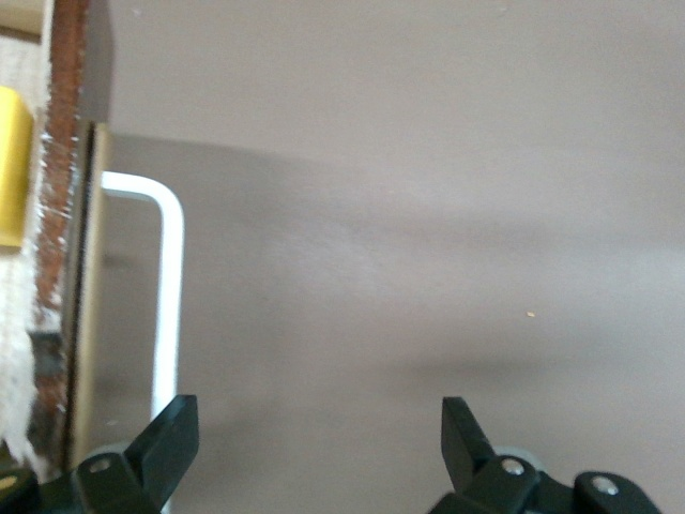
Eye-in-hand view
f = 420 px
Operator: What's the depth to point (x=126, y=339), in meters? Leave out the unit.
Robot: 0.277
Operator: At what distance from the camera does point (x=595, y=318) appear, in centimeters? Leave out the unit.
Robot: 39.9
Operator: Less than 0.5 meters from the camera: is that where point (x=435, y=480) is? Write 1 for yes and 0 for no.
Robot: 1
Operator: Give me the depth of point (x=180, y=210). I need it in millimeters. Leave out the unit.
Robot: 297
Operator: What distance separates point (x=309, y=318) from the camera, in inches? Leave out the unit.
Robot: 12.4
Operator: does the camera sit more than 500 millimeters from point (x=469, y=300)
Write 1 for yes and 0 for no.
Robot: 0
